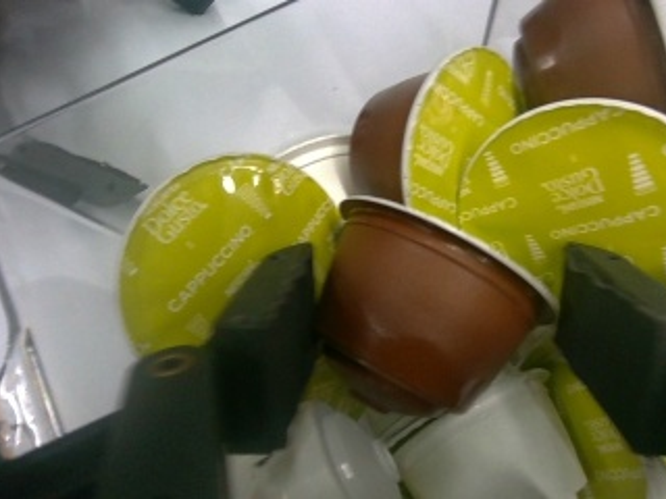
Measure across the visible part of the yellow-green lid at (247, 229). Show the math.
Actual size: about 4.6 cm
Opposite edges: (119, 293), (323, 193)
Apparent size = sqrt((323 - 119)^2 + (293 - 193)^2) = 227 px
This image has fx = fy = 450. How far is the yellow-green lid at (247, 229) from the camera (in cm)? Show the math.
Depth = focal length * actual size / apparent size = 450 * 4.6 / 227 = 9.1 cm
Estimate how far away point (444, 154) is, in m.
0.100
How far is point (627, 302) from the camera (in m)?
0.070
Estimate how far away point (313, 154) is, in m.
0.123
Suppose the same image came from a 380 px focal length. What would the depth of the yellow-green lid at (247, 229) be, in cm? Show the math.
Depth = focal length * actual size / apparent size = 380 * 4.6 / 227 = 7.7 cm
